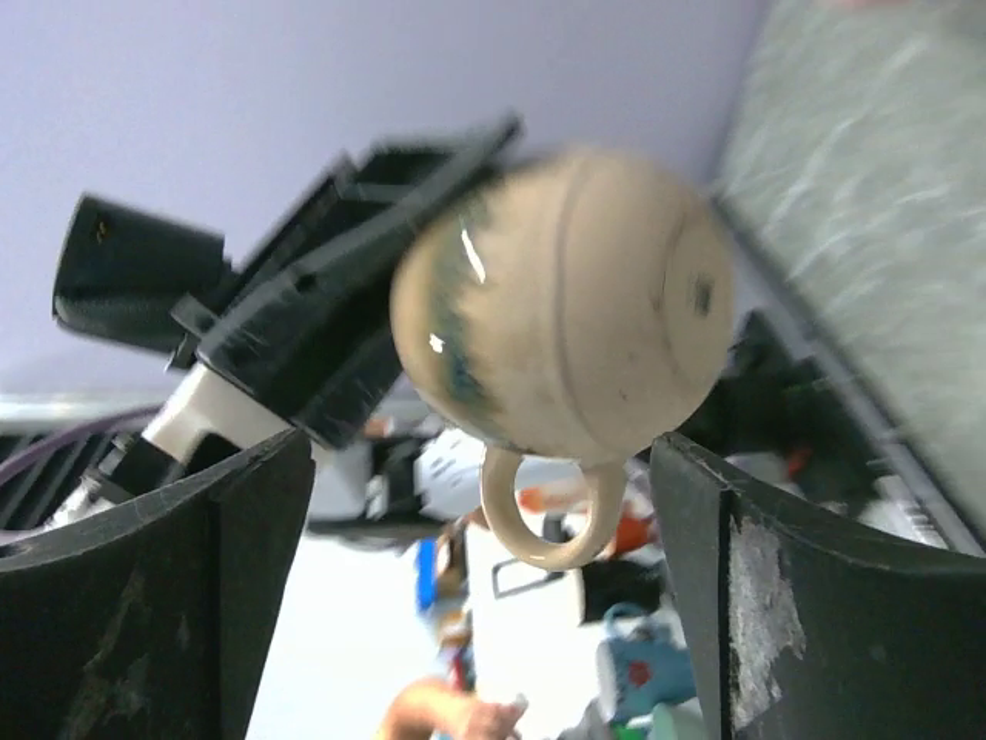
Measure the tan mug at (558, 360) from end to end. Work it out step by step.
Real size ≈ 9.2 cm
Endpoints: (448, 420), (730, 268)
Size in the image = √((730 − 448)² + (420 − 268)²) = 320 px
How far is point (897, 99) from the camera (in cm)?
37.2
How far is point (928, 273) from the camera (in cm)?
35.2
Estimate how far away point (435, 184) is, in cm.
17.4
